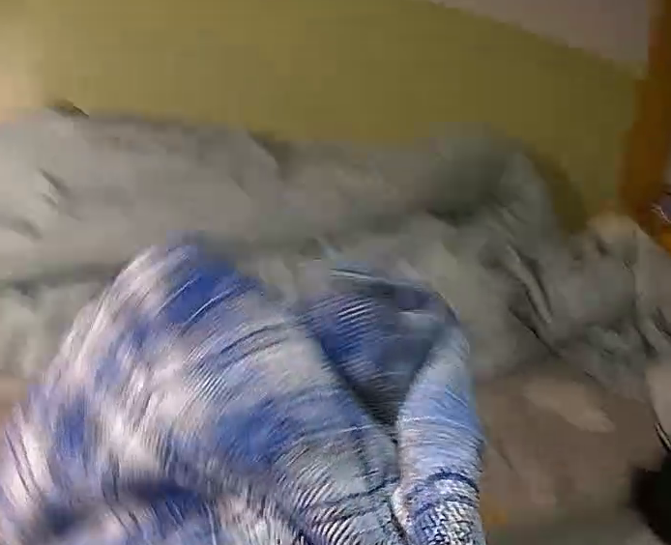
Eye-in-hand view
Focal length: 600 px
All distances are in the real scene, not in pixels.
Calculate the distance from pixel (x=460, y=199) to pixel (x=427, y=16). Approx. 406 mm
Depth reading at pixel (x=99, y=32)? Approx. 871 mm
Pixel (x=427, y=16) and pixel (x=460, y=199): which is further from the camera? Pixel (x=427, y=16)
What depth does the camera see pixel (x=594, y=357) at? Approx. 823 mm
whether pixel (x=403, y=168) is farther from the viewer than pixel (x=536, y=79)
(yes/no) No
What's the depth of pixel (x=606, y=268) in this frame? Approx. 849 mm
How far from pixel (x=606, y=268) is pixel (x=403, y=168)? Approx. 351 mm
